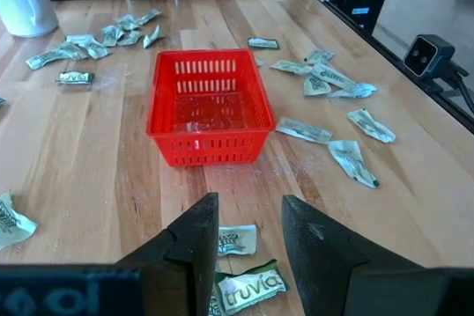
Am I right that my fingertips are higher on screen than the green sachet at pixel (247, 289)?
Yes.
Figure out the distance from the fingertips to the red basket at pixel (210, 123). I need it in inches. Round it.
9 inches.
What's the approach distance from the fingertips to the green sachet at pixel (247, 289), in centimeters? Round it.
6 centimeters.
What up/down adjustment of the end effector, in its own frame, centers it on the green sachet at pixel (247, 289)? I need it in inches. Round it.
4 inches down.
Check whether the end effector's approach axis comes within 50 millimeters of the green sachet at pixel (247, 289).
No.
